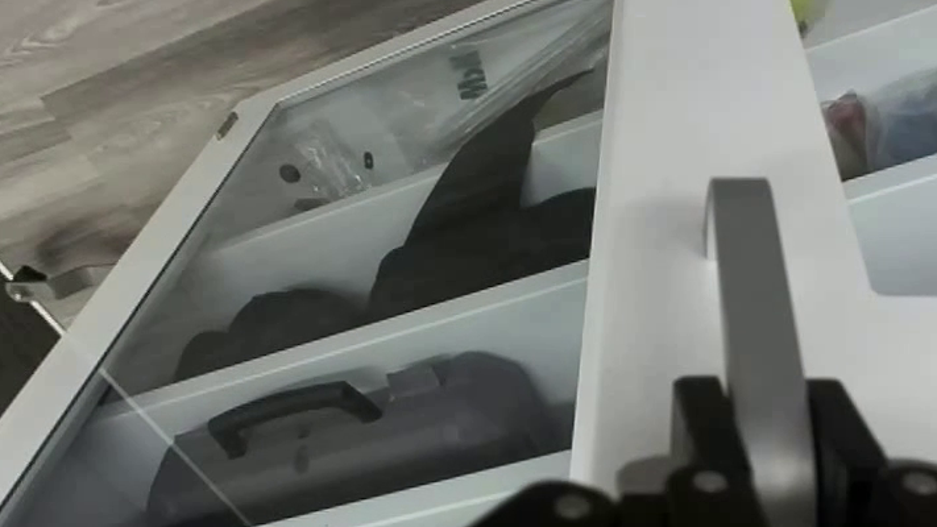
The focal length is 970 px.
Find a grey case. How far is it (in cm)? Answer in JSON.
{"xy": [322, 444], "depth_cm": 76.1}
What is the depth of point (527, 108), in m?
1.03
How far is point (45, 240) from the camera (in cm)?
159.6
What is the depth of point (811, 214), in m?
0.23
